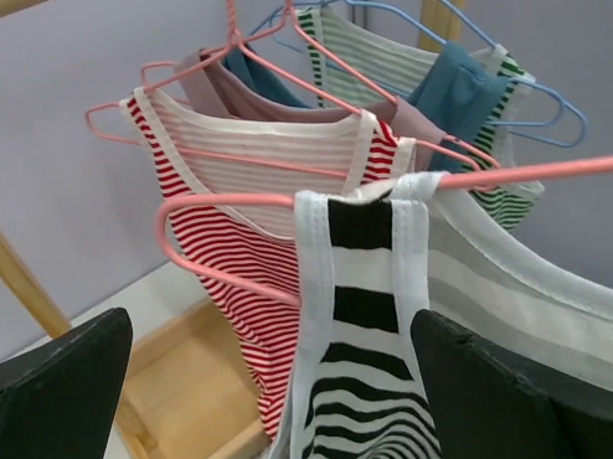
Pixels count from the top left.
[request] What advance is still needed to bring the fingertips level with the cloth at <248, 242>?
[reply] Approx. 29.4 centimetres
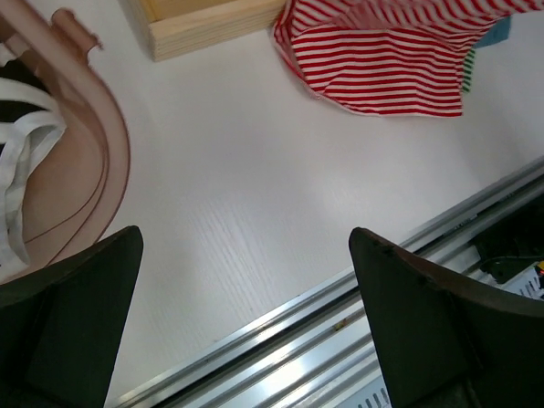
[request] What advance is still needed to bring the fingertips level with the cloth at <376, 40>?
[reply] Approx. 34.0 centimetres
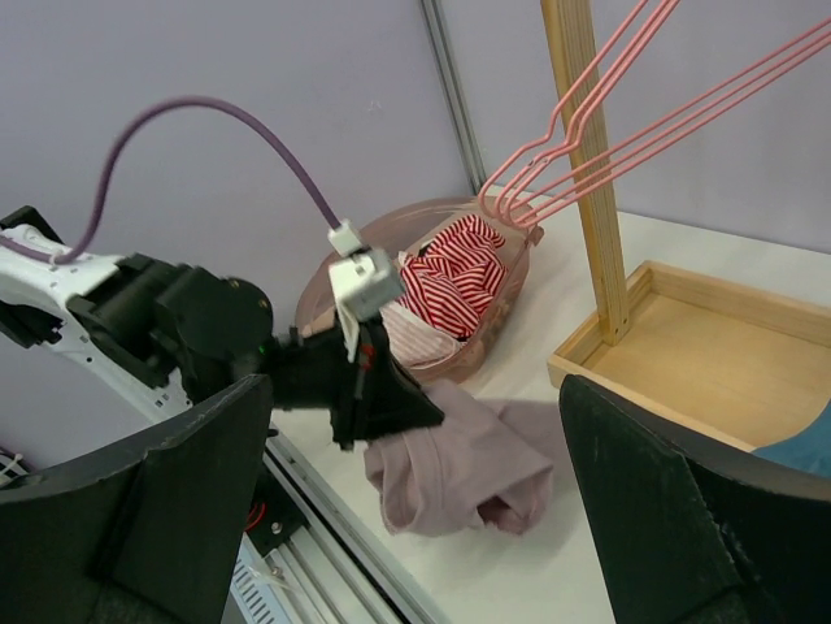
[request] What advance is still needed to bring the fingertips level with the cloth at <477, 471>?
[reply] Approx. 9.9 centimetres
